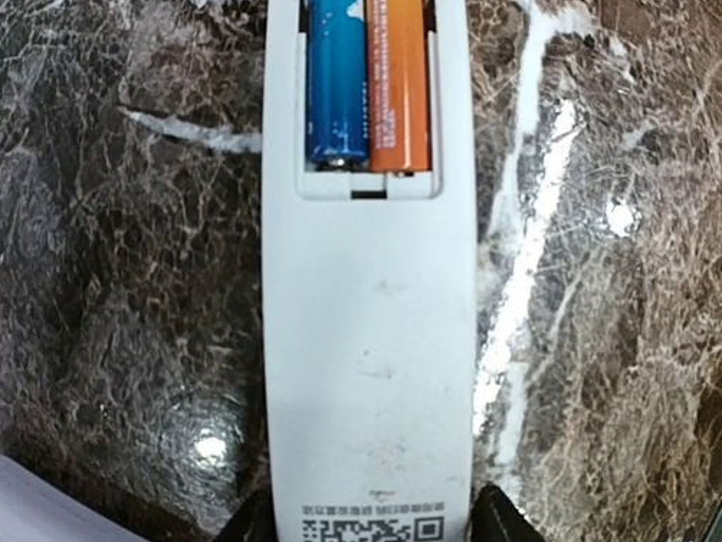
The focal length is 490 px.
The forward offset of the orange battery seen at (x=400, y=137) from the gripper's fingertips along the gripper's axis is 16 mm.
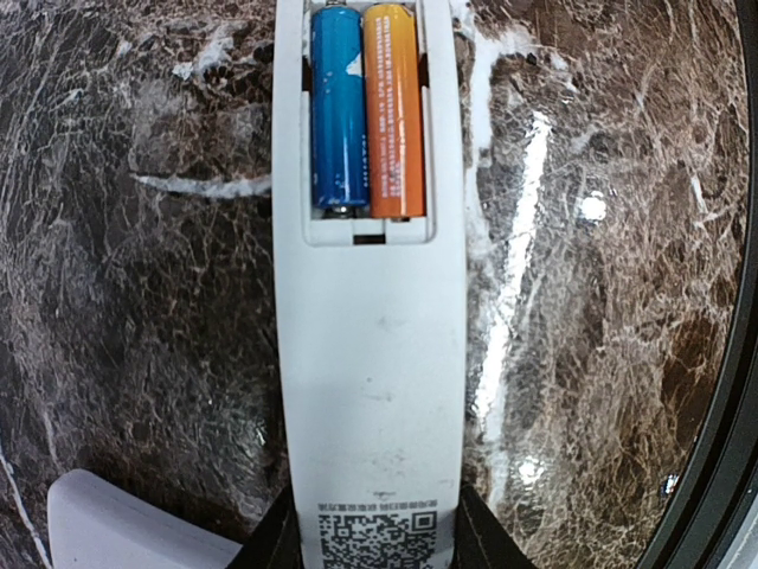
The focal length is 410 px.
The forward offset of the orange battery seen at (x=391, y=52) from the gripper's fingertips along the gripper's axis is 17 mm.
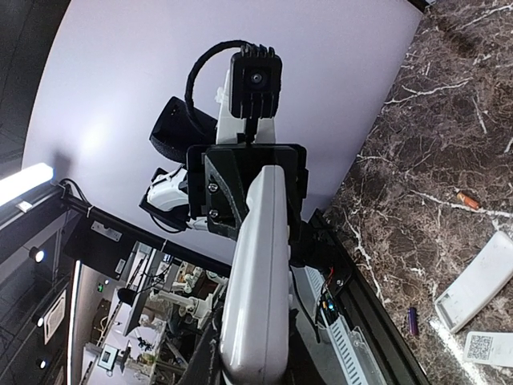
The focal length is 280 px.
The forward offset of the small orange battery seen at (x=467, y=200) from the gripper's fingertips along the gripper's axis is 204 mm.
